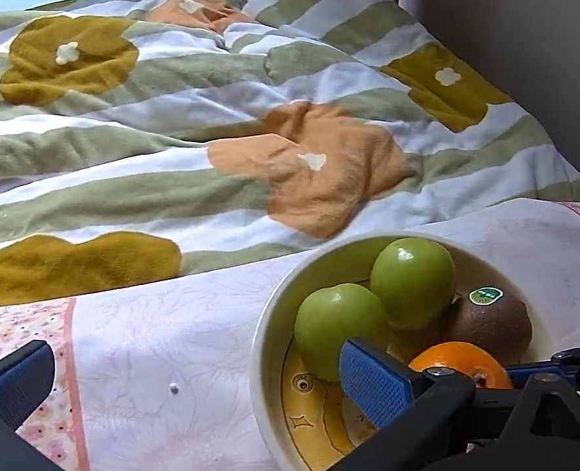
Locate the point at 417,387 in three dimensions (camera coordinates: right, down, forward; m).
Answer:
(0.030, 0.034, 0.105)

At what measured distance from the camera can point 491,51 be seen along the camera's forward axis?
1085 mm

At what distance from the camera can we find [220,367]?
280 mm

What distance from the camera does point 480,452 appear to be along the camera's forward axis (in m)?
0.07

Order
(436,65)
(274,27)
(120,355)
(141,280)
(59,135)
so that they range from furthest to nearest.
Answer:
(274,27), (436,65), (59,135), (141,280), (120,355)

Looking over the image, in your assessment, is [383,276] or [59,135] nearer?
[383,276]

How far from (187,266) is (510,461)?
0.49 meters

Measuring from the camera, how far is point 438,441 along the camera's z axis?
82 mm

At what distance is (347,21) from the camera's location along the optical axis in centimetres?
96.2

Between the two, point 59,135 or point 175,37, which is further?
point 175,37

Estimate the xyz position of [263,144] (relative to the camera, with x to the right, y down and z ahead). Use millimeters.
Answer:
(-37, -130, 691)

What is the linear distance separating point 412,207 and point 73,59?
0.61 metres

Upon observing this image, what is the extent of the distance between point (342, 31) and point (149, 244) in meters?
0.66

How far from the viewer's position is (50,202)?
1.907ft

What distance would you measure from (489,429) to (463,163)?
68.5 centimetres

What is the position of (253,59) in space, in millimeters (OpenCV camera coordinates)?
(-54, -296, 788)

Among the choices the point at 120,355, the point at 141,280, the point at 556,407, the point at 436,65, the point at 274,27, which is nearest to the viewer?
the point at 556,407

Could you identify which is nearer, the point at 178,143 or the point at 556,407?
the point at 556,407

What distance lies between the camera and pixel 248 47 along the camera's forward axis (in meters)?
0.83

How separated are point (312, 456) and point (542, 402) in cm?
17.8

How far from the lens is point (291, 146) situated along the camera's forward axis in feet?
2.30

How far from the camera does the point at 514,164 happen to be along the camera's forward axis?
690 mm

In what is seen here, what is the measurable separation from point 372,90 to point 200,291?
56.0 cm
